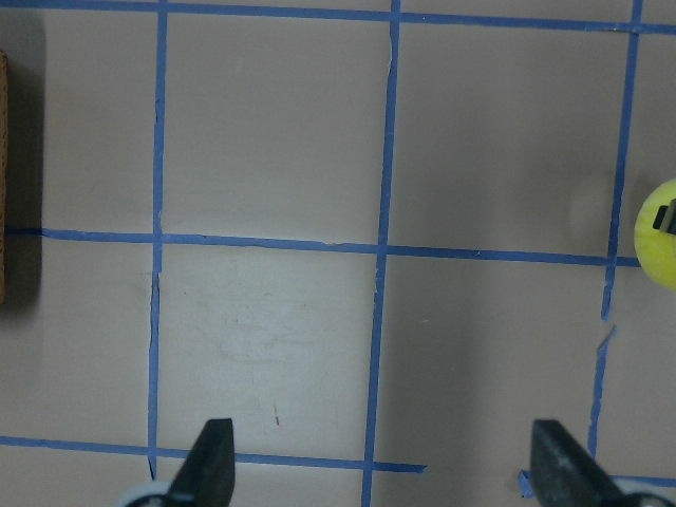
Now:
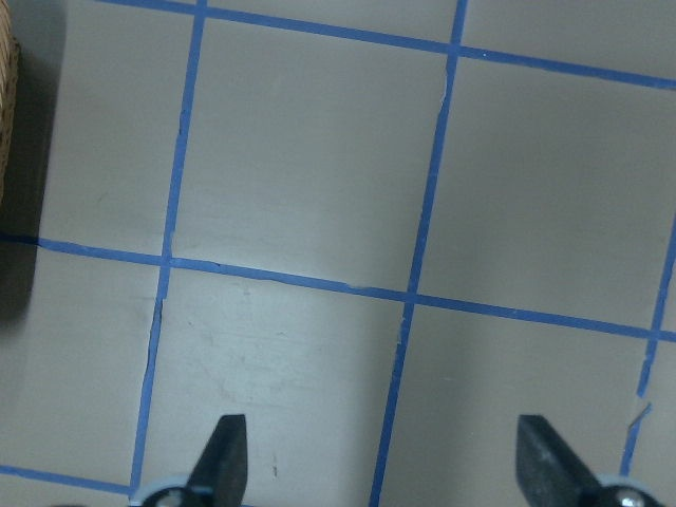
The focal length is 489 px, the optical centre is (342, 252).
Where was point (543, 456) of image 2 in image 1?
on the gripper
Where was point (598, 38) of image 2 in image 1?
out of view
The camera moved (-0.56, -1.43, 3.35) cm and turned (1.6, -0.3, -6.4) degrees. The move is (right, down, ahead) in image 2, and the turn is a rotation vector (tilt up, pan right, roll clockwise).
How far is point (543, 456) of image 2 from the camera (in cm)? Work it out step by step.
Match in image 1: it moves with the camera, so can't triangulate
Estimated depth ≈ 12.8 cm
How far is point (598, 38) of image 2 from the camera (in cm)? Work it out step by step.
Match in image 1: out of view, so can't triangulate
Estimated depth ≈ 46.3 cm
